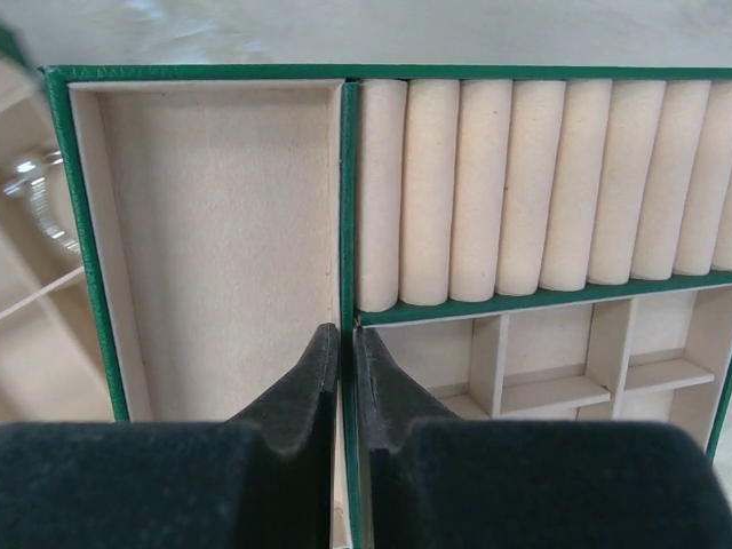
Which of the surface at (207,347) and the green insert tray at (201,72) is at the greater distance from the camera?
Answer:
The surface at (207,347)
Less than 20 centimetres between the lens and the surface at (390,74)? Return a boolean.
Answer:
True
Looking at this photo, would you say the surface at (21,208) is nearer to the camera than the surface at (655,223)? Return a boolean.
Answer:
False
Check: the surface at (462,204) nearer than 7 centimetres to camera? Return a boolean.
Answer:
False
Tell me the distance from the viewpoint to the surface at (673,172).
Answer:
14.5 centimetres
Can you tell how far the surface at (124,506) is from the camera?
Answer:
3.0 centimetres
